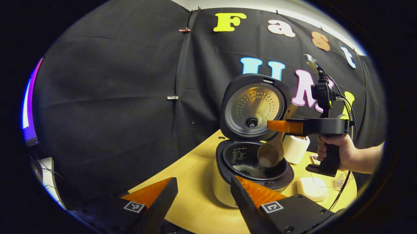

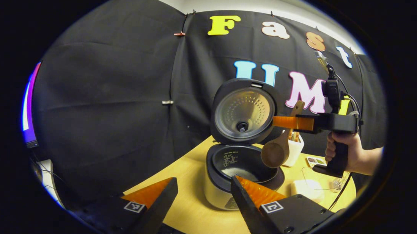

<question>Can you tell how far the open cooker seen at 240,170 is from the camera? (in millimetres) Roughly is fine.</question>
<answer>Around 417 mm.</answer>
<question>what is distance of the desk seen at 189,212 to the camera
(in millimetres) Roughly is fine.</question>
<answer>Around 242 mm.</answer>
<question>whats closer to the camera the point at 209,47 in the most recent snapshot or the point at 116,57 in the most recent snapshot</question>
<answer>The point at 116,57 in the most recent snapshot.</answer>
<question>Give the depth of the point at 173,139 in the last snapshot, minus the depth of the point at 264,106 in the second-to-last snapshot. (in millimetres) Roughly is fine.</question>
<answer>636 mm.</answer>
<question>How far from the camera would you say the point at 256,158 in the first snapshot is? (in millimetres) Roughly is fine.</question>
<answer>Around 411 mm.</answer>
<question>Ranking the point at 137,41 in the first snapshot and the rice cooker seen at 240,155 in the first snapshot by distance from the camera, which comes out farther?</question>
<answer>The point at 137,41 in the first snapshot.</answer>
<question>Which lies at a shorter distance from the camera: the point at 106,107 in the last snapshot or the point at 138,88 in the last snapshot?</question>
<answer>The point at 106,107 in the last snapshot.</answer>
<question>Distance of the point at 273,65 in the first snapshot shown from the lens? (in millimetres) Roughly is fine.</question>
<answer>Around 723 mm.</answer>
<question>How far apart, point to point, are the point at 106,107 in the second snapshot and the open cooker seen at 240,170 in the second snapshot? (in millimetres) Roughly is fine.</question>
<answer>Around 758 mm.</answer>
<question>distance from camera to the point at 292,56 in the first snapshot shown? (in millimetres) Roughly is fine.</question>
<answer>Around 642 mm.</answer>
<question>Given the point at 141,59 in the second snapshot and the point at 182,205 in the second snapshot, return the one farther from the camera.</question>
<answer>The point at 141,59 in the second snapshot.</answer>
